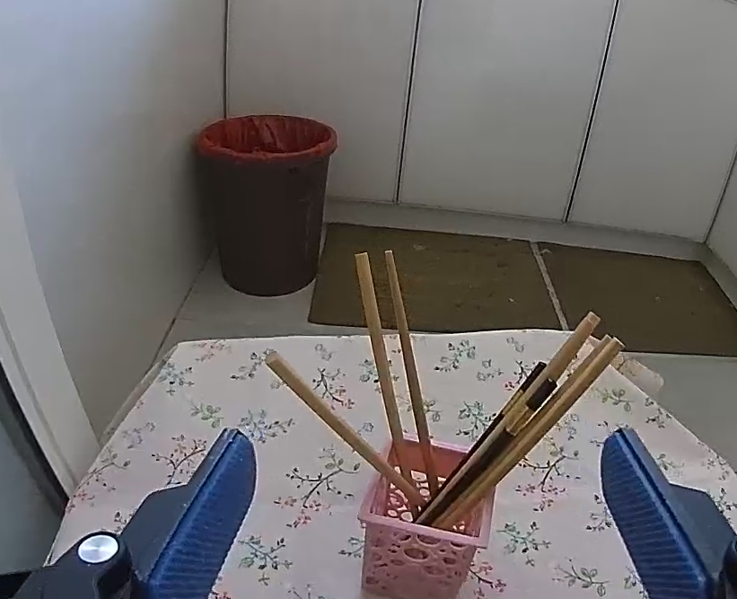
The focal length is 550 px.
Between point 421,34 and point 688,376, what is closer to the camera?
point 688,376

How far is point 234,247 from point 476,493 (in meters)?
0.81

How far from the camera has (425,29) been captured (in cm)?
101.8

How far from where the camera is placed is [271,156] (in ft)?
2.94

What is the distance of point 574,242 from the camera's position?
4.260 feet

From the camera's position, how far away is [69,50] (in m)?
0.53

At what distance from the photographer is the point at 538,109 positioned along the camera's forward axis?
1096 mm

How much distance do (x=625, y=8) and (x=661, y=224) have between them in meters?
0.56

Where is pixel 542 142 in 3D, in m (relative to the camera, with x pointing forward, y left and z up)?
(1.141, -0.378, 0.348)

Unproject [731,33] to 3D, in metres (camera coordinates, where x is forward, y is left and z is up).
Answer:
(0.928, -0.785, 0.598)

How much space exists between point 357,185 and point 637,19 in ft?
2.38

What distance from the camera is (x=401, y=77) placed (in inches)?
42.63

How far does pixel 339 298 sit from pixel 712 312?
2.846 ft

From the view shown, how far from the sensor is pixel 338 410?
0.50 metres

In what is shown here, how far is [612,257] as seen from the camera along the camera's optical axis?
1288 mm

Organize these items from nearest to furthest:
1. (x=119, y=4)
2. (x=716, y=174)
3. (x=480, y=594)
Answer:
(x=480, y=594), (x=119, y=4), (x=716, y=174)

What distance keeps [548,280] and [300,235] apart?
0.56 meters

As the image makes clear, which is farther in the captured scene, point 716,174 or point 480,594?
point 716,174

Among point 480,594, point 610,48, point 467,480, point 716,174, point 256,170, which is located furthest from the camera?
point 716,174

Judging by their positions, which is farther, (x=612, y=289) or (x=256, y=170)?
(x=612, y=289)

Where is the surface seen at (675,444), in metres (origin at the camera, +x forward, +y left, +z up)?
(0.482, -0.305, -0.148)

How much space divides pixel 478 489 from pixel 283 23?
1.01 meters

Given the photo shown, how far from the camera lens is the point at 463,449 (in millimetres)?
356
